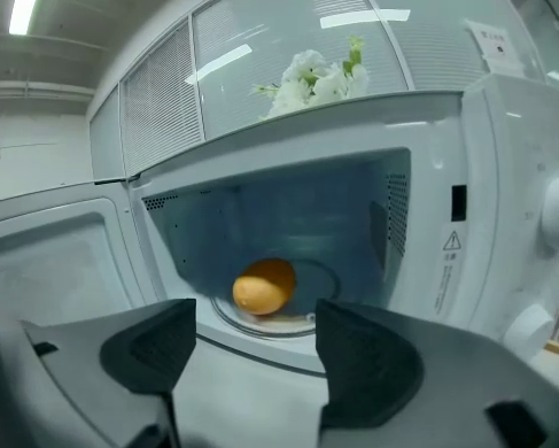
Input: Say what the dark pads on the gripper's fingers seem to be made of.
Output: Black rubber
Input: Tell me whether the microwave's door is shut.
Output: No, the microwave's door is open.
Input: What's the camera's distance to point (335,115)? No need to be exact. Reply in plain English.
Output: 0.10 m.
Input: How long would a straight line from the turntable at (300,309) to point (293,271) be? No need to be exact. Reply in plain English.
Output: My estimate is 0.05 m.
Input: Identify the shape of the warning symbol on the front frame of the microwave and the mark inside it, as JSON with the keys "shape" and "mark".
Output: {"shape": "triangle", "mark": "exclamation mark"}
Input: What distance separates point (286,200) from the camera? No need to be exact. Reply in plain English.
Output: Depth: 0.40 m.
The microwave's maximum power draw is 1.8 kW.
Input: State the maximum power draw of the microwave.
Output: 1.8 kW
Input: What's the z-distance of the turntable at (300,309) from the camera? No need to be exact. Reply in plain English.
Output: 0.21 m.
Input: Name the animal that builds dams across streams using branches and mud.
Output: The beaver
